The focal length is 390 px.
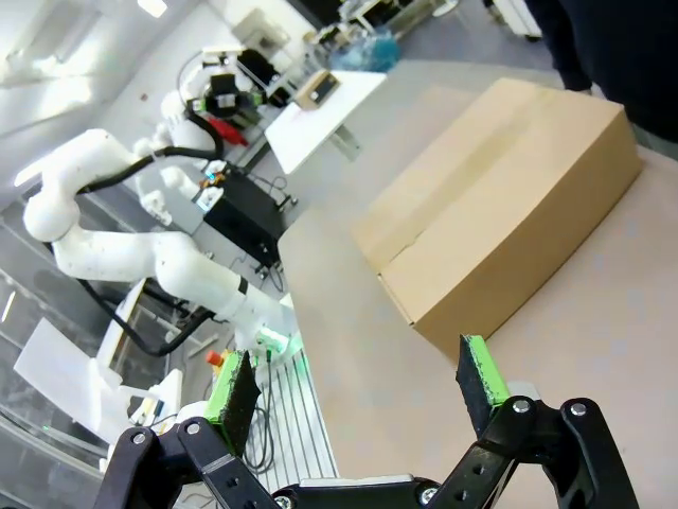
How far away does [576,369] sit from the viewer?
33.1 centimetres

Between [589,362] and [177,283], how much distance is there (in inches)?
28.56

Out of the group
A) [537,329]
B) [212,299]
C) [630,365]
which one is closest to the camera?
[630,365]

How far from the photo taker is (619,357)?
0.977 ft

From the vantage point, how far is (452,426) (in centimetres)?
41.3

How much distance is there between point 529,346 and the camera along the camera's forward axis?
1.306ft

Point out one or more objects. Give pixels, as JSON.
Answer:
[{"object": "box", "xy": [498, 202]}]

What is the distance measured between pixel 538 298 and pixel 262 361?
2.118 feet

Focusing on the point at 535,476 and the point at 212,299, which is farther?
the point at 212,299

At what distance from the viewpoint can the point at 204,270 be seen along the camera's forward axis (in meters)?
0.79

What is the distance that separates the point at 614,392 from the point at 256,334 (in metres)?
0.73

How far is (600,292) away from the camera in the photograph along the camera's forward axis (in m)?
0.36

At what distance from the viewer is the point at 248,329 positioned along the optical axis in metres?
0.86

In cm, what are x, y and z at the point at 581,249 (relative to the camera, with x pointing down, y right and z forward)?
(-2.1, 30.5, 40.7)

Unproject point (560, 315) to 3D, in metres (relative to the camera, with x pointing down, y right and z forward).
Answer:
(0.056, 0.260, 0.385)

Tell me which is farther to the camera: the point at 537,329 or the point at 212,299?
the point at 212,299

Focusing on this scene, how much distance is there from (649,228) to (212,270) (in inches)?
30.74

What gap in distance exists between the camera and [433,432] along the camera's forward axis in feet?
1.41
